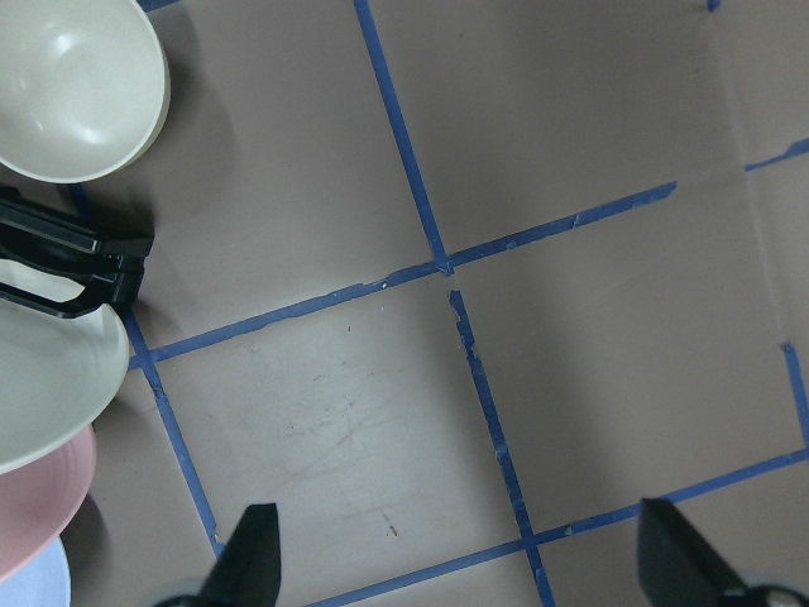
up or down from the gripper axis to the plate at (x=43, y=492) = down
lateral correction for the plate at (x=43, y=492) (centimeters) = left 26.0
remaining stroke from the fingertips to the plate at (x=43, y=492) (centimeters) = 22.7
